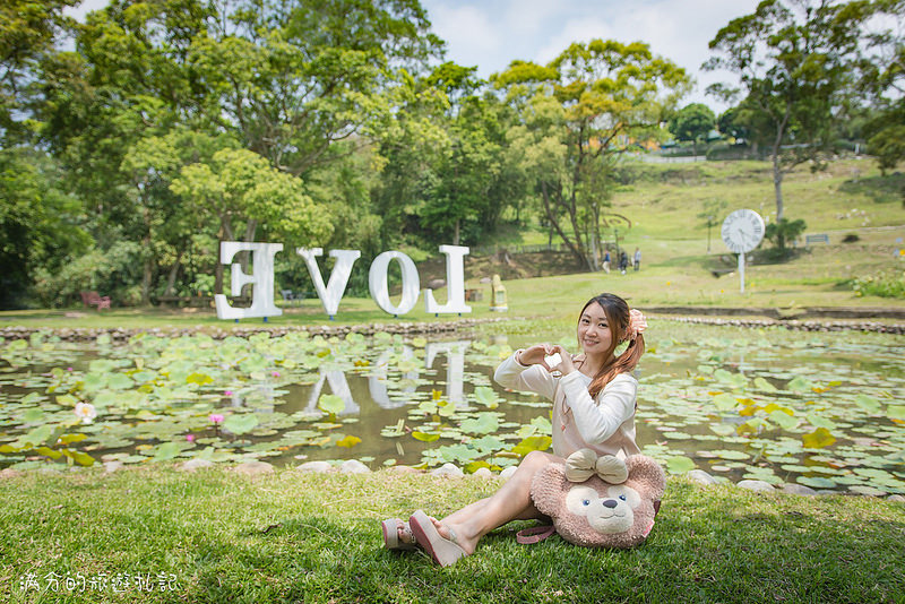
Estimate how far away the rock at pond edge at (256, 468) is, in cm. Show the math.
Opposite edges: (234, 469), (273, 467)
Physical span ≈ 24.6 cm
Span in the image = sqrt((273 - 234)^2 + (469 - 467)^2) = 39 px
Focal length ≈ 560 px
Depth = focal length * physical span / span in the image = 560 * 24.6 / 39 = 353.2 cm
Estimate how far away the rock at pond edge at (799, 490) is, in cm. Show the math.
Opposite edges: (781, 487), (817, 493)
Physical span ≈ 20.8 cm
Span in the image = sqrt((817 - 781)^2 + (493 - 487)^2) = 36 px
Depth = focal length * physical span / span in the image = 560 * 20.8 / 36 = 323.6 cm
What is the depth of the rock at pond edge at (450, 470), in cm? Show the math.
Opposite edges: (431, 473), (463, 473)
Physical span ≈ 20.4 cm
Span in the image = 463 - 431 = 32 px
Depth = focal length * physical span / span in the image = 560 * 20.4 / 32 = 357.0 cm
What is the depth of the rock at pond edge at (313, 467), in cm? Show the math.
Opposite edges: (296, 468), (334, 468)
Physical span ≈ 24.5 cm
Span in the image = 334 - 296 = 38 px
Depth = focal length * physical span / span in the image = 560 * 24.5 / 38 = 361.1 cm
